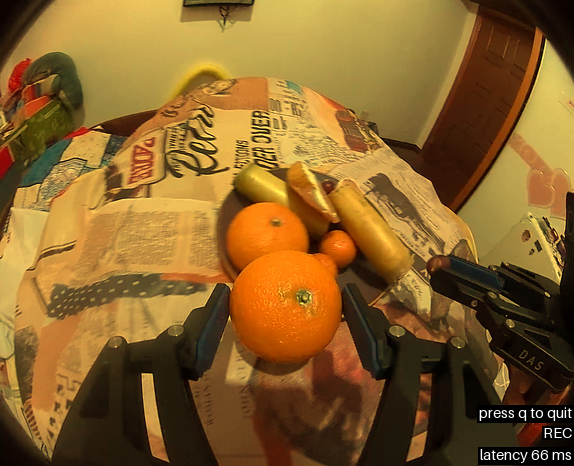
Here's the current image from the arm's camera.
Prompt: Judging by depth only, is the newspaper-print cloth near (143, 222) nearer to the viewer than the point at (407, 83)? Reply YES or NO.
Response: YES

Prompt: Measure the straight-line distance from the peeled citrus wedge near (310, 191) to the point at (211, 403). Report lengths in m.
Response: About 0.179 m.

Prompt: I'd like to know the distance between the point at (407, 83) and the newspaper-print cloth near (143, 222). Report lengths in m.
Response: Approximately 2.097 m.

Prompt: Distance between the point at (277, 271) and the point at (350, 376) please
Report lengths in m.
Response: Somewhere around 0.116 m.

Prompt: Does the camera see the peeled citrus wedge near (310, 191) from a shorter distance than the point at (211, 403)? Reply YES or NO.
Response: NO

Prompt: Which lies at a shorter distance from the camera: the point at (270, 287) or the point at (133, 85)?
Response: The point at (270, 287) is closer.

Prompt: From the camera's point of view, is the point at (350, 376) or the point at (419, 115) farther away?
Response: The farther one is the point at (419, 115).

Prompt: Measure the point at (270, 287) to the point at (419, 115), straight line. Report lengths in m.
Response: Estimated: 2.389 m.

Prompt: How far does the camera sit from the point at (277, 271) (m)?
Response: It's 0.105 m away.

